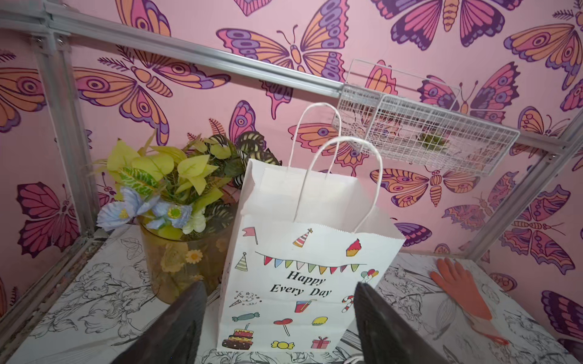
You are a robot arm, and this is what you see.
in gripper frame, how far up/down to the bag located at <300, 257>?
10.4 cm down.
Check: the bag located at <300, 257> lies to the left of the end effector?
No.
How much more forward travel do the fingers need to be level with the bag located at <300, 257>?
About 11.9 cm.
